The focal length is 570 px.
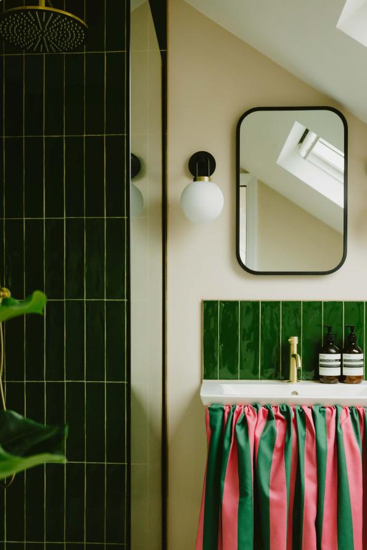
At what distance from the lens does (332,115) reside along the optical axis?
7.88 ft

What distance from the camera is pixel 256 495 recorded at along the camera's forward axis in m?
1.88

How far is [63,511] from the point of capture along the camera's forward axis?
2.35 metres

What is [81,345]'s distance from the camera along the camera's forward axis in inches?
94.3

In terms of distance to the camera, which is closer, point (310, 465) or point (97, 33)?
point (310, 465)

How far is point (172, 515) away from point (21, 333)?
101 centimetres

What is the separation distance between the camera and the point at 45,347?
240cm

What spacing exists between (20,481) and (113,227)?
1135mm

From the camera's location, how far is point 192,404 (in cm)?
239

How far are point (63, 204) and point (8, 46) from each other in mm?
684

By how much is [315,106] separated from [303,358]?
1.03m

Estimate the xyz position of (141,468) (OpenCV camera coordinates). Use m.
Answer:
(-0.13, 0.60, 1.74)

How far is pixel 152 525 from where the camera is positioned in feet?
6.49

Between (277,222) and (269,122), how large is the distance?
0.41 meters

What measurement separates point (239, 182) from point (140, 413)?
3.64ft

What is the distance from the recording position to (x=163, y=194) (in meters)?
2.39

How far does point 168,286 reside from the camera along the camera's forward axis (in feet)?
7.97

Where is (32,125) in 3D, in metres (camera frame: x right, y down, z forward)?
(-0.62, -0.61, 2.44)

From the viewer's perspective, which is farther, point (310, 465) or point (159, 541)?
point (159, 541)

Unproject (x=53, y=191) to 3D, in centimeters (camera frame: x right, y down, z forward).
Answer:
(-54, -34, 243)
